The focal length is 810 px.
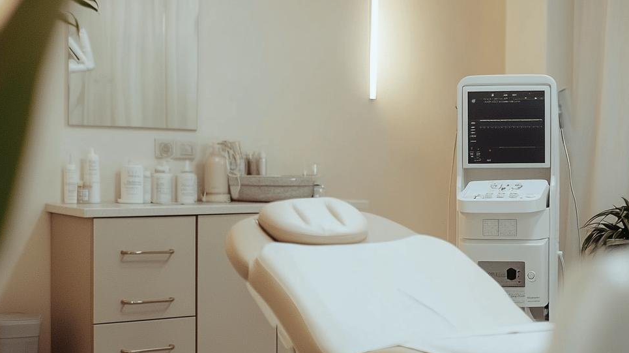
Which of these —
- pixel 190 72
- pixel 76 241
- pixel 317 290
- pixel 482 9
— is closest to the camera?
pixel 317 290

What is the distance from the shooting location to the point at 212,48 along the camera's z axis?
397 cm

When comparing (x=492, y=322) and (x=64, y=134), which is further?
(x=64, y=134)

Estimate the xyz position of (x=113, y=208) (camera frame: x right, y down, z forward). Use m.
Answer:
(-0.79, 0.12, 3.20)

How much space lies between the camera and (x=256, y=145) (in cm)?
407

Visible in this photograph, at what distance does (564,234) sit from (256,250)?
2861 millimetres

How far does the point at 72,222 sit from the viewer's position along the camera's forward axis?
3.35m

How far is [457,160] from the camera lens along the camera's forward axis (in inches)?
153

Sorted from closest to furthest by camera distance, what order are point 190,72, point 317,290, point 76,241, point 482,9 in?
point 317,290 → point 76,241 → point 190,72 → point 482,9

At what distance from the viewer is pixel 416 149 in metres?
4.63

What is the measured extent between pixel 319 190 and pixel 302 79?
0.72m

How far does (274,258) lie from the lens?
2.15 metres

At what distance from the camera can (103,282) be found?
3183mm

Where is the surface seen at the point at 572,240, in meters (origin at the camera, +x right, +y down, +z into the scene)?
(1.49, 0.37, 4.57)

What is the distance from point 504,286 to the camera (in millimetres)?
3489

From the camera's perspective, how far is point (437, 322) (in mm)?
2173

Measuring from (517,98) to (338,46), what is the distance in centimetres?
105

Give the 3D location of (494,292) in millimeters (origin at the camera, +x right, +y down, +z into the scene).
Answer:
(532, 344, 2362)

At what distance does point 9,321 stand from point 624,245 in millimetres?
2828

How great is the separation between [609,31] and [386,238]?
247cm

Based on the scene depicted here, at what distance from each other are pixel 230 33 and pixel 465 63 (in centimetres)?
155

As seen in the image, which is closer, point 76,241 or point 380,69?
point 76,241

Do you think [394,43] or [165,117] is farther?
[394,43]
